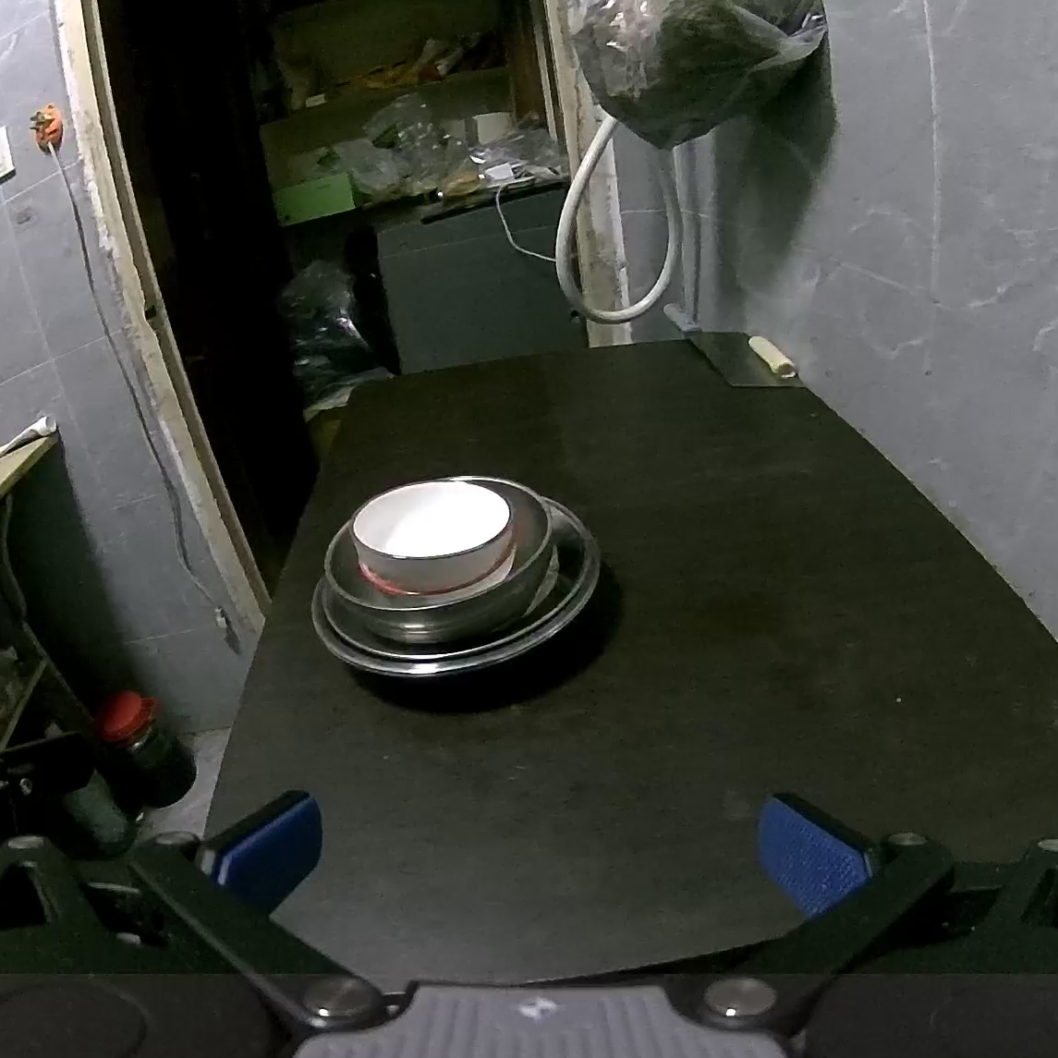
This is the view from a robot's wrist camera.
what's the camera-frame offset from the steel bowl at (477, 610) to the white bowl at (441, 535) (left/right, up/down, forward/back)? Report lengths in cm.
1.9 cm left / 3.7 cm up / 1.2 cm forward
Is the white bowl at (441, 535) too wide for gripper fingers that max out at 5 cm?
yes
